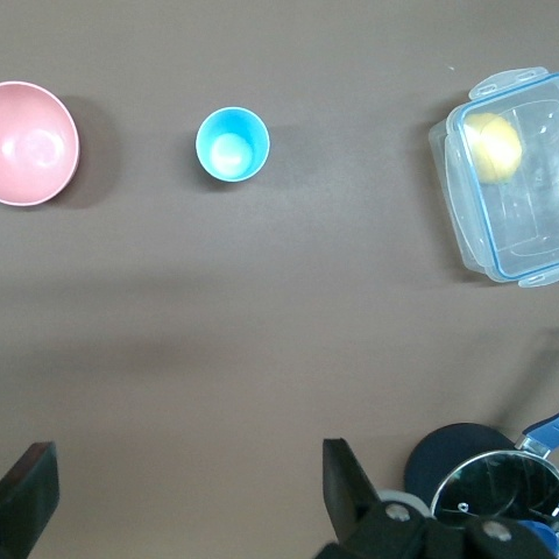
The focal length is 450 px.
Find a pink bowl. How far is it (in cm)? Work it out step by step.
Location: (18, 143)
Endpoints: (18, 82), (18, 205)
Span in the image = 205 - 82 = 123 px
Physical span ~ 13.7 cm
Distance from the camera = focal length * physical span / span in the image = 450 * 13.7 / 123 = 50.1 cm
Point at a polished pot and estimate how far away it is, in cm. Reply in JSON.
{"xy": [497, 496], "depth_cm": 55.9}
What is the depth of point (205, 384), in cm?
58.5
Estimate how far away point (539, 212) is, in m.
0.51
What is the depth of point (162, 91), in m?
0.54
